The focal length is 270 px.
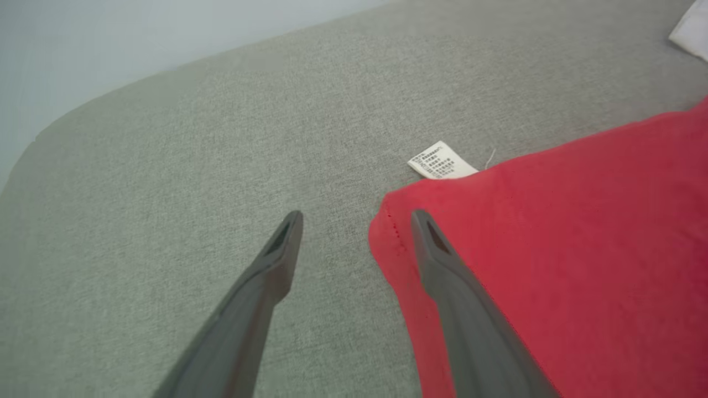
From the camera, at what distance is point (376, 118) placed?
0.591 feet

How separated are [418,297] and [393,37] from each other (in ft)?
0.695

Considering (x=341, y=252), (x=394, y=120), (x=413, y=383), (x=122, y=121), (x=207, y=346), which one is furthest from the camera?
(x=122, y=121)

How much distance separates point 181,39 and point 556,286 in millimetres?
509

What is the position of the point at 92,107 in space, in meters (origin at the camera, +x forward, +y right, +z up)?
(0.259, -0.271, 0.106)

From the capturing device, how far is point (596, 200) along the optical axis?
0.136 metres

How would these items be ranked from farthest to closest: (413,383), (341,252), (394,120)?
(394,120), (341,252), (413,383)

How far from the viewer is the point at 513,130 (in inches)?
6.41

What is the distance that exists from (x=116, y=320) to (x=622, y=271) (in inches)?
10.58

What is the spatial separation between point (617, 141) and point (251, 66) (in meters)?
0.275

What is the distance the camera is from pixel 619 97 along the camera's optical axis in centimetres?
16.6

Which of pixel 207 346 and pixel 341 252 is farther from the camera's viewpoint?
pixel 341 252

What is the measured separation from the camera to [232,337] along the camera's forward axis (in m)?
0.061

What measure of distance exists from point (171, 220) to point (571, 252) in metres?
0.229

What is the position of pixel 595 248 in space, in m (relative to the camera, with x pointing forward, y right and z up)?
(0.129, 0.120, -0.019)

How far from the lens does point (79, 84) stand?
372 mm

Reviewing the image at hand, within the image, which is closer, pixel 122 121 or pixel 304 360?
pixel 304 360

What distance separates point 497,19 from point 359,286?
9.82 inches

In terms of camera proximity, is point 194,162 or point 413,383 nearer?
point 413,383

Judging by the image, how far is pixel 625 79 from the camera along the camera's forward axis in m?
0.173

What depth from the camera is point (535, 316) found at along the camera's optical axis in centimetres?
12.1

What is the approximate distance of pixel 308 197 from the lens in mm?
160

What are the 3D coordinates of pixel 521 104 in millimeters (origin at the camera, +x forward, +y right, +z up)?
(171, 109, 69)
